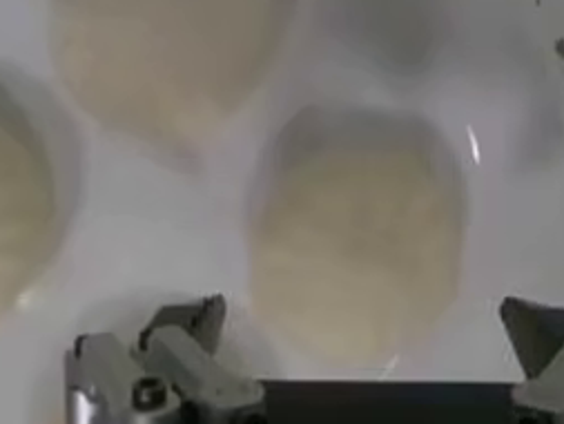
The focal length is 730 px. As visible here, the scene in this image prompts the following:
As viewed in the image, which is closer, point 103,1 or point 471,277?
point 103,1

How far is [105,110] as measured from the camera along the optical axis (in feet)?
0.888

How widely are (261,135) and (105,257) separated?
0.242 ft

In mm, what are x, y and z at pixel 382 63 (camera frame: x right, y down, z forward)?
(40, -59, 283)

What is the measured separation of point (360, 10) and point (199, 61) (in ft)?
0.214

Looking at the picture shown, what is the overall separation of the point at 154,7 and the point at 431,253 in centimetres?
14.5

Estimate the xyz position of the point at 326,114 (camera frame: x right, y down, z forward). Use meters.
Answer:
(0.018, -0.038, 0.284)

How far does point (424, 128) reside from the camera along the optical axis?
290 millimetres

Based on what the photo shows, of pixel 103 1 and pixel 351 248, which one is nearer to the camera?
pixel 103 1

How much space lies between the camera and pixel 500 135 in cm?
29.3

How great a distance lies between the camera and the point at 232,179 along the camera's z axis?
28.3cm

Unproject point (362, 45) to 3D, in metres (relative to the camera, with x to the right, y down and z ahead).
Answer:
(0.032, -0.065, 0.281)

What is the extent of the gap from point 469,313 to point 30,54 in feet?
0.653

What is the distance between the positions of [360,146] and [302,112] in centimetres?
2.7

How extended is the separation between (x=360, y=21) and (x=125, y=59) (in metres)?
0.090

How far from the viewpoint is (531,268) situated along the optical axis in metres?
0.304

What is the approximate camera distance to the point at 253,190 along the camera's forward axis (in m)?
0.284

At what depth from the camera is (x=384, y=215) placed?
0.294m

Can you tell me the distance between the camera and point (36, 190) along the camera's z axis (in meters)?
0.270

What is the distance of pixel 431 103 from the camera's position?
0.288 m
